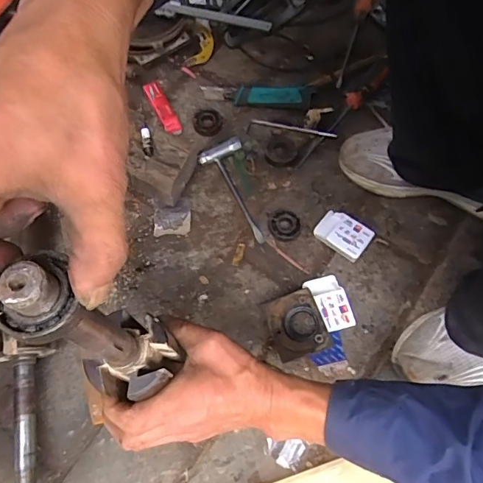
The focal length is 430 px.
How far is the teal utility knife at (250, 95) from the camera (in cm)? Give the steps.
Edges: (202, 92), (314, 92)
Physical size across the view: about 18.5 cm
Size in the image = 314 - 202 = 112 px
Distance from the camera = focal length * physical size / size in the image = 430 * 18.5 / 112 = 71.0 cm
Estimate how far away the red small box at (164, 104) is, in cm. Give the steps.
Edges: (148, 82), (177, 135)
Physical size across the view: about 9.8 cm
Size in the image = sqrt((177 - 148)^2 + (135 - 82)^2) = 60 px
Distance from the camera = focal length * physical size / size in the image = 430 * 9.8 / 60 = 70.2 cm
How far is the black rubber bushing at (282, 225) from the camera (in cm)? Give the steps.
Edges: (267, 225), (300, 225)
Physical size across the view: about 4.9 cm
Size in the image = 300 - 267 = 33 px
Distance from the camera = focal length * physical size / size in the image = 430 * 4.9 / 33 = 63.8 cm
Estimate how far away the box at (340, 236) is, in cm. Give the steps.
Edges: (320, 219), (365, 249)
Physical size across the view: about 7.8 cm
Size in the image = sqrt((365 - 320)^2 + (249 - 219)^2) = 54 px
Distance from the camera = focal length * physical size / size in the image = 430 * 7.8 / 54 = 62.1 cm
